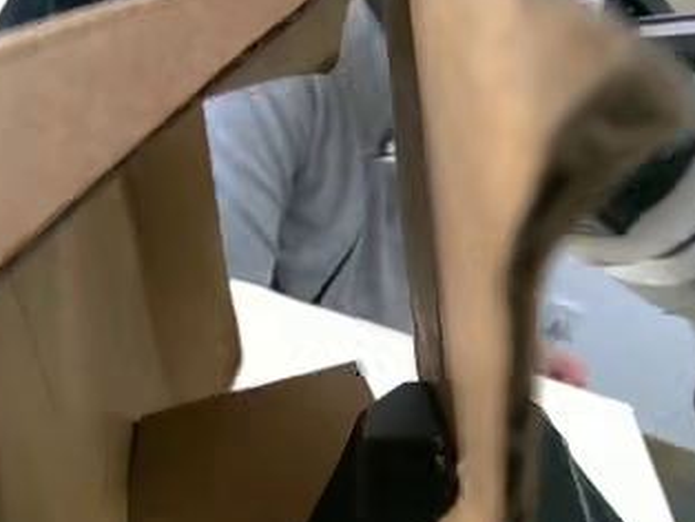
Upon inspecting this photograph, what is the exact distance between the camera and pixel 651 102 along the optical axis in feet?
0.228

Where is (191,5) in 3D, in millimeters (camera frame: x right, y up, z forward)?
(-11, 17, 61)

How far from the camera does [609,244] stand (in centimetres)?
24.0

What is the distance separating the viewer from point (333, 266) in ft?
2.997

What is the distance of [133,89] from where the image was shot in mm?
59

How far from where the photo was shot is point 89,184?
5.9 centimetres

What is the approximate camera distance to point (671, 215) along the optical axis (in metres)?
0.230

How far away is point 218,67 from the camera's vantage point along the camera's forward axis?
60 millimetres

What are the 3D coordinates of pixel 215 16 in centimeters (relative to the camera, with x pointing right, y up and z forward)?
(-0.9, 1.6, 6.1)

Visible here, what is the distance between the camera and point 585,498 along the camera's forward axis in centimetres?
7.2

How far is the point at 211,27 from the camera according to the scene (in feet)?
0.198
